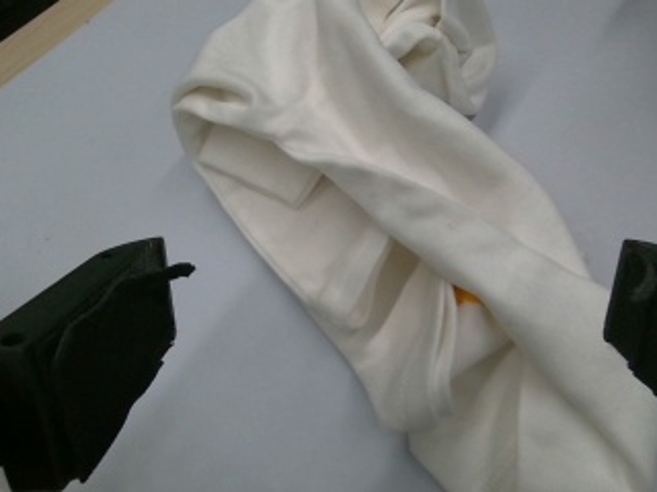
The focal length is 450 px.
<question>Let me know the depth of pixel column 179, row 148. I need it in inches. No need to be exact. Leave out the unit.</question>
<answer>10</answer>
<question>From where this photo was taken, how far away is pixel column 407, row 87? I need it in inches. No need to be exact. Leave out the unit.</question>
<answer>7</answer>
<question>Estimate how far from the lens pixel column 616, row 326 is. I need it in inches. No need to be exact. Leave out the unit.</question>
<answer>3</answer>
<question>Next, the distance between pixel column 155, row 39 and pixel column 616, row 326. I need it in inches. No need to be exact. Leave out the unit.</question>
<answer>13</answer>
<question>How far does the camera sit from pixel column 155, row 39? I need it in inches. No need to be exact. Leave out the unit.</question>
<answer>12</answer>
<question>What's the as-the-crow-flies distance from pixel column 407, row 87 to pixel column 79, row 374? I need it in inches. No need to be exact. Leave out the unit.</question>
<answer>6</answer>
